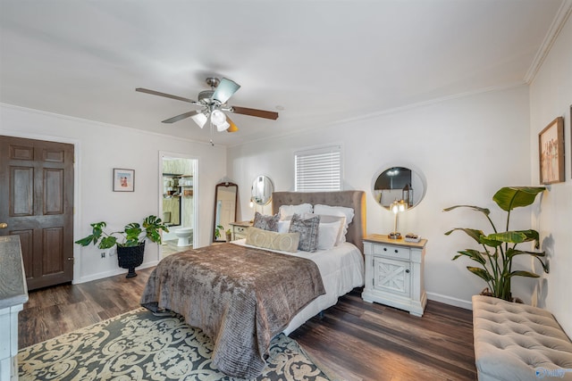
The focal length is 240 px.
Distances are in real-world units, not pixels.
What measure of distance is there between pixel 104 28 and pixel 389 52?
2182 mm

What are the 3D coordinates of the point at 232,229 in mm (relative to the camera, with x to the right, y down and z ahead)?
(-1068, 790, 4867)

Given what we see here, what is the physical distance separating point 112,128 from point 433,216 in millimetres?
5183

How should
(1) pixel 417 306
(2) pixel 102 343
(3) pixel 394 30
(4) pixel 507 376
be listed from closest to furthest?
(4) pixel 507 376 < (3) pixel 394 30 < (2) pixel 102 343 < (1) pixel 417 306

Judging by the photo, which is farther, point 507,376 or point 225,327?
point 225,327

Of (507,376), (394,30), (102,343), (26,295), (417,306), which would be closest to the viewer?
(26,295)

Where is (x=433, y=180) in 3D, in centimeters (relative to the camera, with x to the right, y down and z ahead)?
(188, -13, 308)

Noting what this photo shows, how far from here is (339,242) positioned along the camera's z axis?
11.0 feet

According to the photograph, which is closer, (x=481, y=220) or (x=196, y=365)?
(x=196, y=365)

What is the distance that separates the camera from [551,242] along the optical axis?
198cm

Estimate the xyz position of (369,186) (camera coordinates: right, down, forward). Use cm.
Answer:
(125, -5, 362)

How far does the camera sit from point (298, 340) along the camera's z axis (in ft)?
7.61

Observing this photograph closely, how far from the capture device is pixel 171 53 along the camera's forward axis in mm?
2016

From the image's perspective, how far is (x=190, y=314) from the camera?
2.30 m

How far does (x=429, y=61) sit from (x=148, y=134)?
4.61 m

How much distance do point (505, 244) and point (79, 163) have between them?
19.2ft

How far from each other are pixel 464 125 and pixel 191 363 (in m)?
3.76

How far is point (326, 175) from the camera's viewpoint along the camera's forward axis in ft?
13.5

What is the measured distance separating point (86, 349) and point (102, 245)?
2034mm

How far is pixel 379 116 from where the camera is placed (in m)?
3.54

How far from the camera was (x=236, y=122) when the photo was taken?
13.3ft

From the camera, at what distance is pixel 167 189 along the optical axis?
7.19m

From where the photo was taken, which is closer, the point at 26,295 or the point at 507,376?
the point at 26,295
